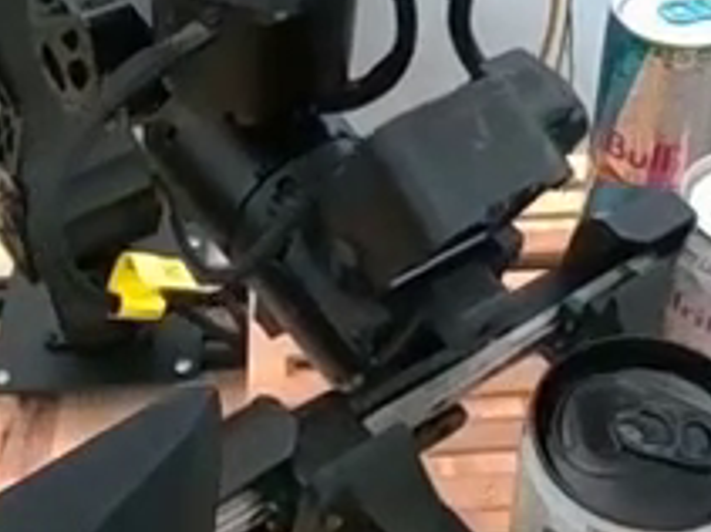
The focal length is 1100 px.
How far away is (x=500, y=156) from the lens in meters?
0.263

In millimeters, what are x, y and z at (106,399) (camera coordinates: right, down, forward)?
(-148, 79, 670)

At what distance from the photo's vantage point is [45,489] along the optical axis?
82mm

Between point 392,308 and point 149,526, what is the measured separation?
0.674 feet

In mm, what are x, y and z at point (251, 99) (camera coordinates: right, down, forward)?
(-27, -45, 295)

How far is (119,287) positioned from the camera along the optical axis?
2.142 ft

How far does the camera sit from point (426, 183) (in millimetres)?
257

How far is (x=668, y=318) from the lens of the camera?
1.200ft

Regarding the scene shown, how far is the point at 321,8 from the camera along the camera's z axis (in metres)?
0.271

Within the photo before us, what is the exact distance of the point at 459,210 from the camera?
258mm

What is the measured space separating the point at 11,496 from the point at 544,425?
0.667 ft

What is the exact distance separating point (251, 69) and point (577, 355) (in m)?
0.113

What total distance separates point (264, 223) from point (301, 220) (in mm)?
13

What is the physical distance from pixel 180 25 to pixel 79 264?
35.6 centimetres

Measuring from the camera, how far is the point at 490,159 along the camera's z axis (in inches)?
10.31

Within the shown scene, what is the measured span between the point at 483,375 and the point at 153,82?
124 millimetres

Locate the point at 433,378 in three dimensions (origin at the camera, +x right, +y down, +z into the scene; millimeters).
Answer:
(21, 29, 287)

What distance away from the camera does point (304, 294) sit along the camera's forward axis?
299 mm
